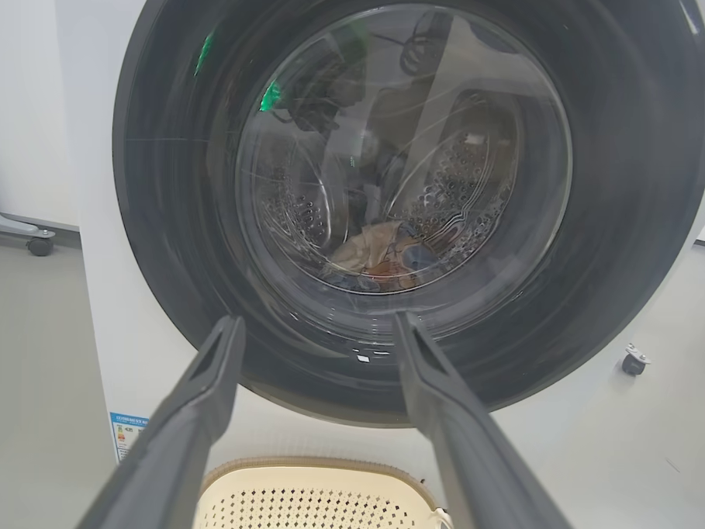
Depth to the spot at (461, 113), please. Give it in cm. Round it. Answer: Approximately 30 cm.
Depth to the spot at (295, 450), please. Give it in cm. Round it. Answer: Approximately 44 cm.
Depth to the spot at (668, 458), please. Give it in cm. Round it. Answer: Approximately 68 cm.
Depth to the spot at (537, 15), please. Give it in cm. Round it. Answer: Approximately 25 cm.
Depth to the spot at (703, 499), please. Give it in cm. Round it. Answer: Approximately 63 cm.
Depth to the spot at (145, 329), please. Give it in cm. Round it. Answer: Approximately 35 cm.
